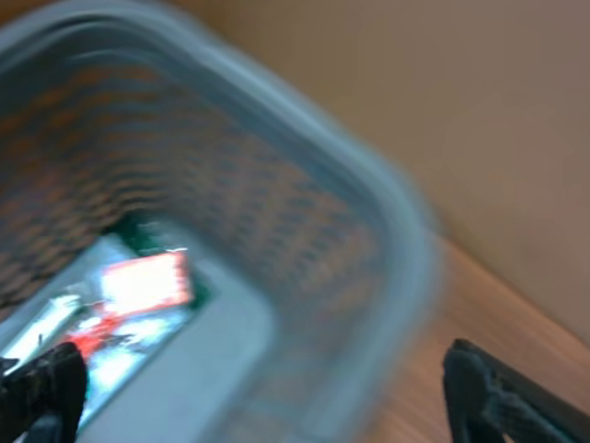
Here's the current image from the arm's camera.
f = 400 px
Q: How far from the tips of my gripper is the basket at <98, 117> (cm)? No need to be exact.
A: 30
